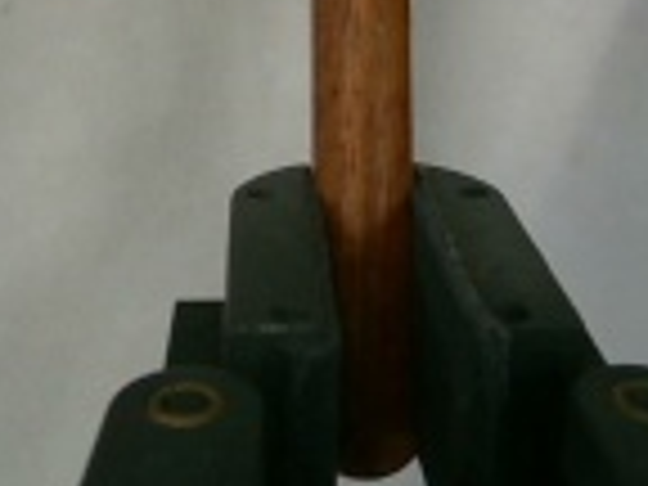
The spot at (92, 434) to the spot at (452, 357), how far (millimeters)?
approximately 75 millimeters
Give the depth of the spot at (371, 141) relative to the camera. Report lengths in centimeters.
approximately 8.5 centimeters
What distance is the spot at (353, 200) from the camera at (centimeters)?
approximately 8.6 centimeters
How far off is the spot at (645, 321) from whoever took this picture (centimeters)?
approximately 14.1 centimeters
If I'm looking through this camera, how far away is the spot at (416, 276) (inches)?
approximately 3.5 inches
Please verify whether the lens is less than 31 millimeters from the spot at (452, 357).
nope
